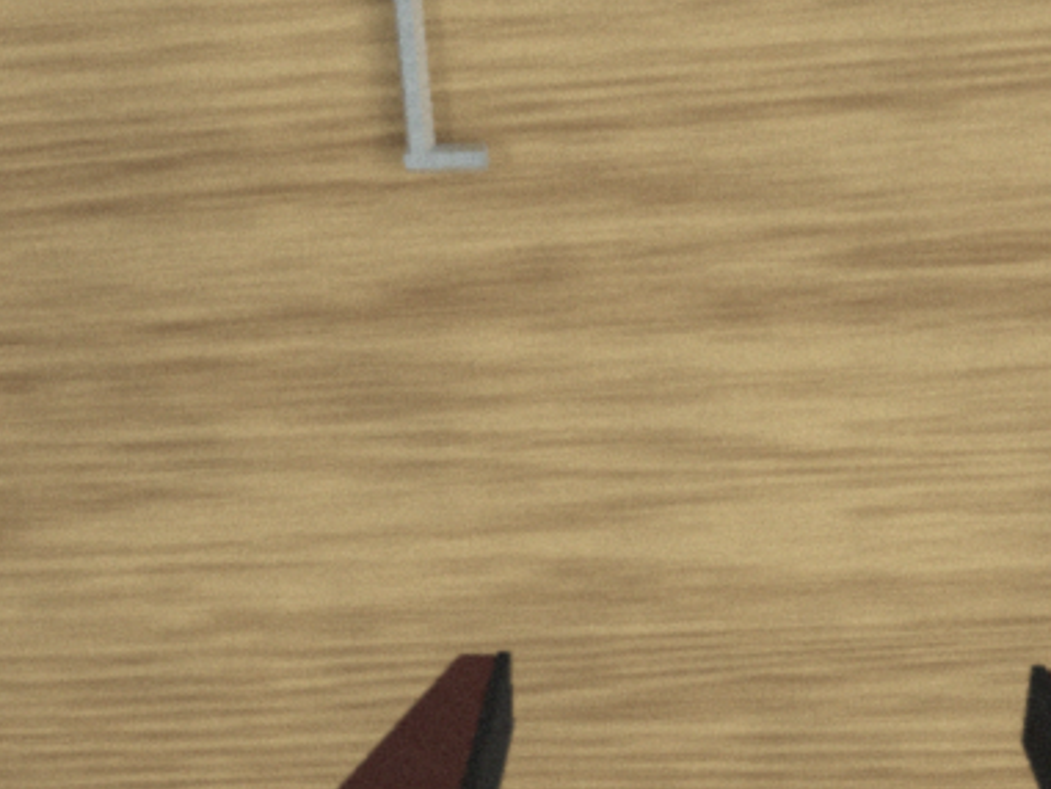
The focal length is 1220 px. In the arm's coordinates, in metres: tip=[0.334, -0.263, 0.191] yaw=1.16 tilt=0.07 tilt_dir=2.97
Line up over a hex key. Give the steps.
Hex key: pixel (417, 86)
Spot straight below the gripper: (741, 288)
Offset right in the image ≈ -0.091 m
Offset up in the image ≈ 0.058 m
Image right, in the arm's axes = (cos(yaw), sin(yaw)) = (cos(1.16), sin(1.16)) = (0.399, 0.917)
Image up, in the arm's axes = (-sin(yaw), cos(yaw)) = (-0.917, 0.399)
Move = offset right * image right + offset up * image up = -0.091 * (0.399, 0.917) + 0.058 * (-0.917, 0.399) = (-0.089, -0.060) m
Target = tip + move = (0.334, -0.263) + (-0.089, -0.060) = (0.245, -0.323) m
Distance to move = sqrt((-0.089)^2 + (-0.060)^2) = 0.107 m
Lined up already (within 0.02 m)? 0.107 >= 0.02, so no
